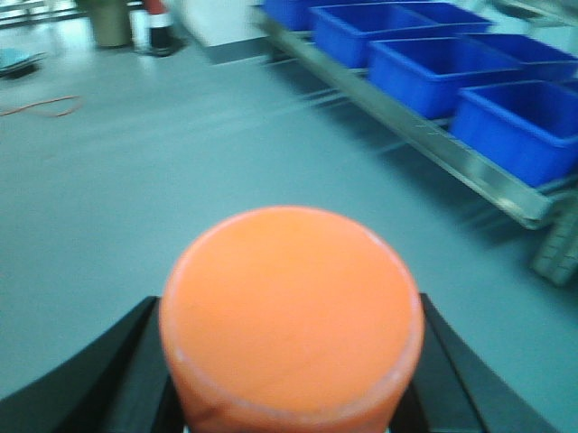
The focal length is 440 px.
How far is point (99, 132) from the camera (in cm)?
208.3
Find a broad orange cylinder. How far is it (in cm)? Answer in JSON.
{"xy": [291, 308], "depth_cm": 9.2}
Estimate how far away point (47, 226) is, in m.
1.631
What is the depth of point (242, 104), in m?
2.279
